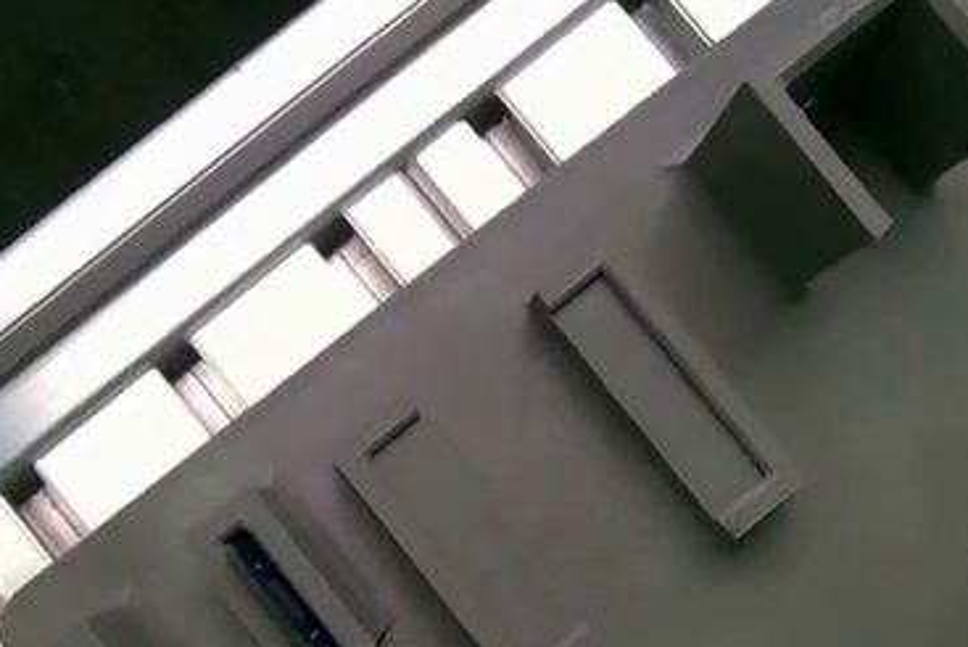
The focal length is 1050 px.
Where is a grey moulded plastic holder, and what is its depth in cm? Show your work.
Position in the image: (671, 392)
Endpoints: (577, 280), (770, 511)
Span in the image = √((770 − 577)² + (511 − 280)²) = 301 px
True span ≈ 5.4 cm
Depth = focal length × true span / span in the image = 1050 × 5.4 / 301 = 18.8 cm
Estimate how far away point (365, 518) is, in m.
0.198
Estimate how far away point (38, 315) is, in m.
0.208
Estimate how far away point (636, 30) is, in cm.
21.0
